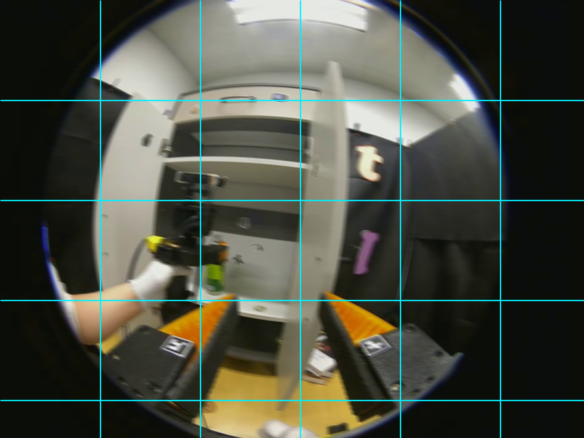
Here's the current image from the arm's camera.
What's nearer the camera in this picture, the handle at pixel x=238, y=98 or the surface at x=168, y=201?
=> the handle at pixel x=238, y=98
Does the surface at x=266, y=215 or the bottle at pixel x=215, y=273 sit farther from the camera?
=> the surface at x=266, y=215
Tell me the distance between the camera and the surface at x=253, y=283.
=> 696 mm
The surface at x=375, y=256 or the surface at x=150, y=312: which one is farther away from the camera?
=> the surface at x=375, y=256
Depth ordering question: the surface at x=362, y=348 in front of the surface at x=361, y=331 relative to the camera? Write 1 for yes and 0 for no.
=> 1
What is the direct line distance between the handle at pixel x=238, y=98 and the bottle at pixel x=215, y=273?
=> 649 mm
